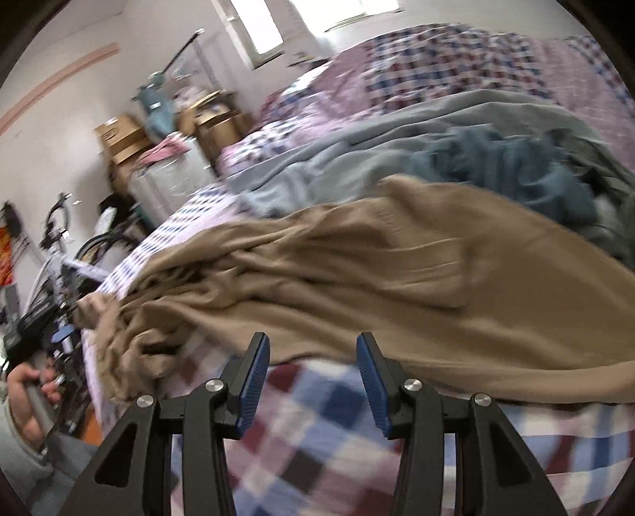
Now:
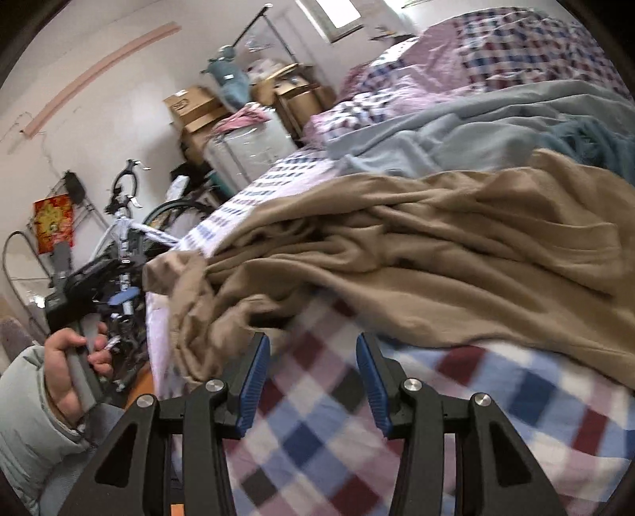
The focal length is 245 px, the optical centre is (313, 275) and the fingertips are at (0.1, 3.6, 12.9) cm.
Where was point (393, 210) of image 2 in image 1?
[246, 253]
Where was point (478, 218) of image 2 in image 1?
[316, 253]
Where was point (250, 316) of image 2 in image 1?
[143, 347]
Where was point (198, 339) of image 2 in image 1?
[118, 367]
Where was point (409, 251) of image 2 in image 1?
[258, 287]
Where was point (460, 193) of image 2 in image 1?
[296, 235]
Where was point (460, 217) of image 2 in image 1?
[303, 253]
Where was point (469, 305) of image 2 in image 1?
[297, 329]
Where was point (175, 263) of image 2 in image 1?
[98, 304]
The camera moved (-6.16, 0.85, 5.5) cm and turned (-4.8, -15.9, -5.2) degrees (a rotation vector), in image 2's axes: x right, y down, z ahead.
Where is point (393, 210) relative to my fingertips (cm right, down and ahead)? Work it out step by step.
Match in image 1: (246, 253)
Lens distortion: too large to triangulate
Depth ≈ 18.8 cm
Right of the camera ≈ 6.5 cm
Down from the camera ≈ -5.3 cm
From the fingertips = (right, down, depth) − fingertips = (6.5, -5.3, 18.8) − (0.1, 3.6, 12.9) = (6.4, -8.9, 5.9) cm
Would closing now pinch that exact spot? no
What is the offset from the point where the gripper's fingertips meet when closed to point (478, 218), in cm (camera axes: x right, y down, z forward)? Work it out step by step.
Match in image 1: (316, 253)
Lens distortion: too large to triangulate
Depth ≈ 14.7 cm
Right of the camera ≈ 12.2 cm
Down from the camera ≈ -4.2 cm
From the fingertips = (right, down, depth) − fingertips = (12.2, -4.2, 14.7) − (0.1, 3.6, 12.9) = (12.1, -7.8, 1.8) cm
Would closing now pinch that exact spot? no
